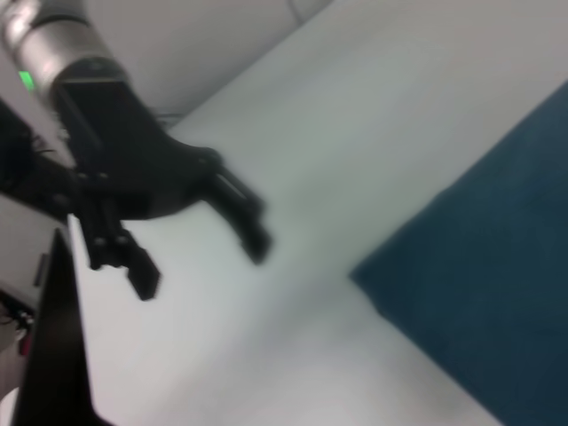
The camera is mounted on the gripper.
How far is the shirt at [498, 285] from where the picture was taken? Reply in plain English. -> 34.0 centimetres from the camera.
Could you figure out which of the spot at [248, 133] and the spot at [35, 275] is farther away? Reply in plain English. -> I'd go with the spot at [35, 275].
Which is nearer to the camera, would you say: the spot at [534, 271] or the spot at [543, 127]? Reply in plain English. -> The spot at [534, 271], I think.
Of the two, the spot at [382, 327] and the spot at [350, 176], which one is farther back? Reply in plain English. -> The spot at [350, 176] lies farther out.
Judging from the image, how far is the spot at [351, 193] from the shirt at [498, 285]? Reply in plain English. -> That's roughly 16.5 centimetres.
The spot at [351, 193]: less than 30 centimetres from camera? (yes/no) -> no
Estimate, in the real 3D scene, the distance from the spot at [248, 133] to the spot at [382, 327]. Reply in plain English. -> About 35.2 centimetres apart.
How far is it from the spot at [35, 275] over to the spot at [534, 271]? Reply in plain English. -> Around 159.6 centimetres.
